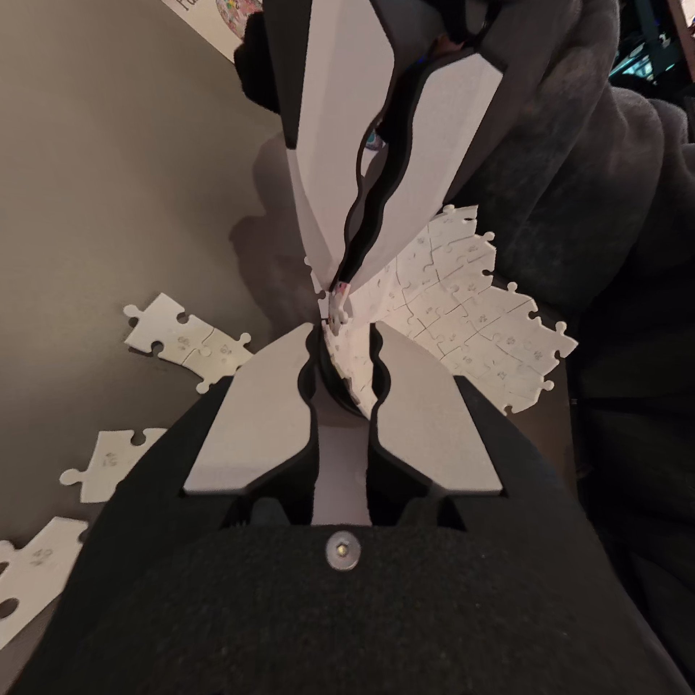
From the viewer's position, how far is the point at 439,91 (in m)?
0.093

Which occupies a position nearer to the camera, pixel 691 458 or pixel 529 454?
pixel 529 454

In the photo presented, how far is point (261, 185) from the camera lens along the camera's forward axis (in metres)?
0.186

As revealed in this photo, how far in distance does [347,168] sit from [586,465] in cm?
50.9

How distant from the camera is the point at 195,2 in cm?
18.3

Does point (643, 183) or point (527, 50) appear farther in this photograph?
point (643, 183)

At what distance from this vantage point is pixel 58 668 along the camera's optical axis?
4.1 cm

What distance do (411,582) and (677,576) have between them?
1.297 feet

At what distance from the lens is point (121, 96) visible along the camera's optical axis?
0.149 meters

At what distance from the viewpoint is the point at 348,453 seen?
187mm

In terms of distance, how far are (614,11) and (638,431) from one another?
0.389 metres

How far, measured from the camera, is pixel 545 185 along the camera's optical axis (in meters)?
0.234

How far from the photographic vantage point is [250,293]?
0.169 meters

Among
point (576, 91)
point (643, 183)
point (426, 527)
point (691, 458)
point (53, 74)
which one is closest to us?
point (426, 527)

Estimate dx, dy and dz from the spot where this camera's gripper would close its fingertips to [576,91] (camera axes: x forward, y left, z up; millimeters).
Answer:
(47, -151, 158)

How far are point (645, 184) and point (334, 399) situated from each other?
1.172 ft

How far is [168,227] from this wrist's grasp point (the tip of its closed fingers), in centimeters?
10.6

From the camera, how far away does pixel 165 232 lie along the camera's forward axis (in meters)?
0.150

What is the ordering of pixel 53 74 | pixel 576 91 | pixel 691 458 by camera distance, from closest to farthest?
pixel 53 74, pixel 576 91, pixel 691 458

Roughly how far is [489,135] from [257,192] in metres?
0.136

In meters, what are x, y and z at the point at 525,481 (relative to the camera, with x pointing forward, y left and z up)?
(0.063, -0.039, -0.029)

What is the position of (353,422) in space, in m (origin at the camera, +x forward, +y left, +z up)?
(0.193, -0.004, -0.050)

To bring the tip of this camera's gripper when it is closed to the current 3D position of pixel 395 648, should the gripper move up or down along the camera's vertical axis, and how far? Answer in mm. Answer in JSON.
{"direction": "down", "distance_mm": 50}

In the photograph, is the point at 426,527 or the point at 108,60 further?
the point at 108,60

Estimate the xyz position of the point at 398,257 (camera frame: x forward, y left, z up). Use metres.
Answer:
(0.194, -0.034, 0.060)

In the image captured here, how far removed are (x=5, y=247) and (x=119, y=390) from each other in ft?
0.229

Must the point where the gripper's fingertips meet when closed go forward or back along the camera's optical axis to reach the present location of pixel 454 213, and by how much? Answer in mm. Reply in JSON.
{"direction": "forward", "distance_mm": 31}
